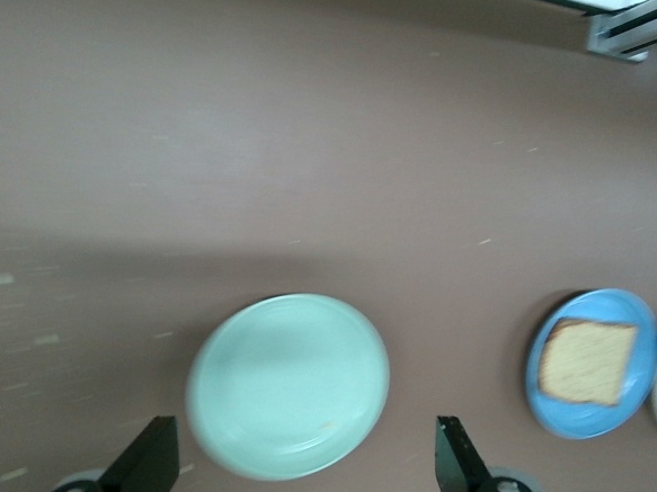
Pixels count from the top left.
[request] Find the depth of the spot at column 656, row 61. I need it in metres.
[reply] 0.549 meters.
[request] Find the depth of the spot at column 494, row 253. I need it in metres.
[reply] 0.516 meters.
[request] Find the depth of the spot at column 452, row 489. I need it in metres.
[reply] 0.124 meters.
[request] Find the depth of the spot at column 247, row 134. I need it in metres.
[reply] 0.425 meters.
[request] Find the depth of the spot at column 650, row 341. I need it in metres.
[reply] 0.576 meters.
